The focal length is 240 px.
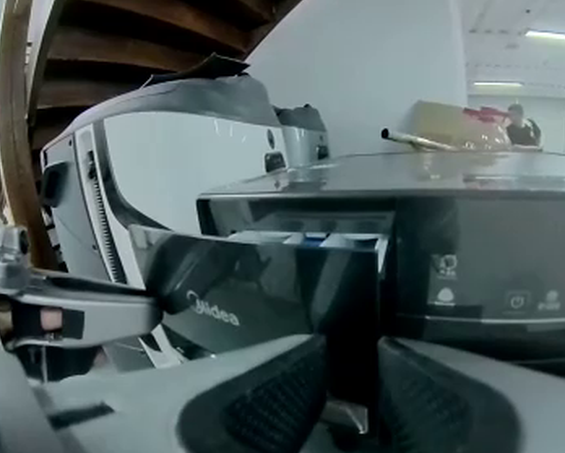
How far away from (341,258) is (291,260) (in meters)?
0.024

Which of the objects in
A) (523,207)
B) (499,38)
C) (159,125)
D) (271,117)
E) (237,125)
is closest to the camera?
(523,207)

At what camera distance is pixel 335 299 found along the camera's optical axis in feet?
0.329

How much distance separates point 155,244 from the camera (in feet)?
0.550

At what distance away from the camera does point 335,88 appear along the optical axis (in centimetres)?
138.0

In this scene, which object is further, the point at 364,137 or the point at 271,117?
the point at 364,137

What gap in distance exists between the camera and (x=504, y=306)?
118 millimetres

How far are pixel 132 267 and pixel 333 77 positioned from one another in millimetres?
1446

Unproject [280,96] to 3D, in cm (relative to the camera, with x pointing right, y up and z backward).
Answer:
(-4.6, 83.6, -150.7)

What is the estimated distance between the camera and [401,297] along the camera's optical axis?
160mm

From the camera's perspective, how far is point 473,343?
0.442 feet

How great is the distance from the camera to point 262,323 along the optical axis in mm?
128

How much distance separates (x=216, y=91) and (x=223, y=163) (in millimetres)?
153

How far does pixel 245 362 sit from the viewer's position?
80 mm

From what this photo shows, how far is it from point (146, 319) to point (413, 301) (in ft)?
0.656

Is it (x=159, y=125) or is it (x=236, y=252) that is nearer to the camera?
(x=236, y=252)

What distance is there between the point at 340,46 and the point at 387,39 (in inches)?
11.59

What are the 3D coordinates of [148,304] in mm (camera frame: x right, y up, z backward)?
(-105, -59, -185)

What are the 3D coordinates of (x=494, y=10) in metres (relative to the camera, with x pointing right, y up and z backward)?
(2.256, 2.598, -1.570)

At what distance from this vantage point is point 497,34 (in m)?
2.011

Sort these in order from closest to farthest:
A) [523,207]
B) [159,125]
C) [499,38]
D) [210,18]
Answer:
[523,207]
[159,125]
[210,18]
[499,38]

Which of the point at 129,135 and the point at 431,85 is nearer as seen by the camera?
the point at 129,135

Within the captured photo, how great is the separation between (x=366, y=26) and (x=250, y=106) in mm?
1236
